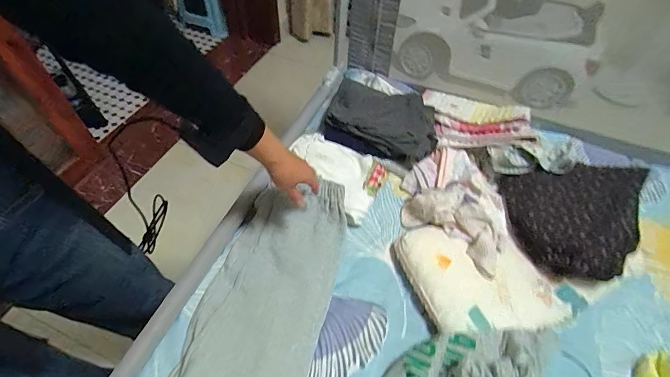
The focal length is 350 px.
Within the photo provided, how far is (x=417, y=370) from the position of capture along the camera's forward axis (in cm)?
54.3

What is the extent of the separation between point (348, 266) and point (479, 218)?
0.270 metres

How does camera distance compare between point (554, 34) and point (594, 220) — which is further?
point (554, 34)

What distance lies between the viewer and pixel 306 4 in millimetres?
1819

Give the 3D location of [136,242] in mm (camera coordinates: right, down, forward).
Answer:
(-361, 97, 632)

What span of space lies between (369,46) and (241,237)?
583 millimetres

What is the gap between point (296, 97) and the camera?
74.95 inches

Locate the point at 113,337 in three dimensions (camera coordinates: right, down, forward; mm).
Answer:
(-431, 289, 678)

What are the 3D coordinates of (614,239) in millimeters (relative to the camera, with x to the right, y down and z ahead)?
(481, 87, 598)

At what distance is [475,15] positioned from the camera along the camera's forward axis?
1535 mm

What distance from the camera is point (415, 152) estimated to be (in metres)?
0.742

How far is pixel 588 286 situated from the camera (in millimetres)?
645

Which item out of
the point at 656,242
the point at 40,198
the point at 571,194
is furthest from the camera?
the point at 656,242

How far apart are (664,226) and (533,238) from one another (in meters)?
0.365

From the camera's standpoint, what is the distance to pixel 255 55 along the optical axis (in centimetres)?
194.7

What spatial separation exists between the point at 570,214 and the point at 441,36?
1.256 meters

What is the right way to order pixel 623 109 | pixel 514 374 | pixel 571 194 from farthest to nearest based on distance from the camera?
pixel 623 109 → pixel 571 194 → pixel 514 374

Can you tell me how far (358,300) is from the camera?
653 millimetres

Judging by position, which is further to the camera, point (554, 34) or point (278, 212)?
point (554, 34)

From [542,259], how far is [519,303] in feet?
0.342

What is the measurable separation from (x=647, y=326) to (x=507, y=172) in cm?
37.8

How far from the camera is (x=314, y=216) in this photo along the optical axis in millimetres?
699
